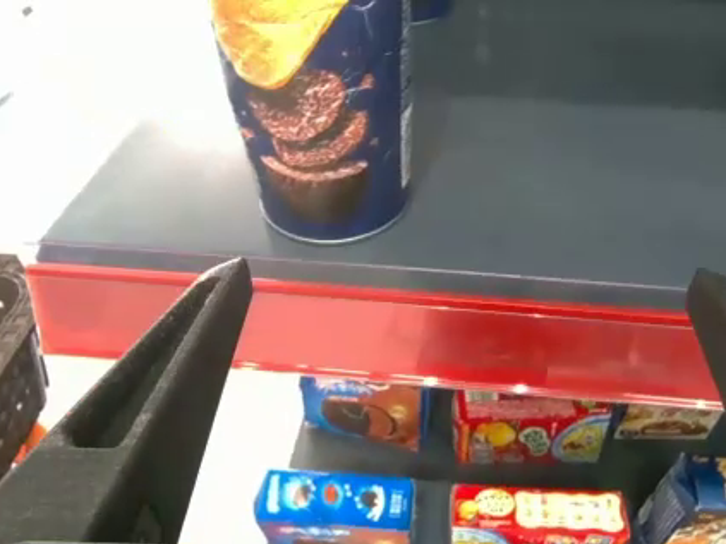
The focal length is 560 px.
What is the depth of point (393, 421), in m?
0.571
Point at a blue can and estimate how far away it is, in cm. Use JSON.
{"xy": [314, 52], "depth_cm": 17.0}
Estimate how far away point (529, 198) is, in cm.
24.2
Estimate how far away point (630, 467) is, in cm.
57.5
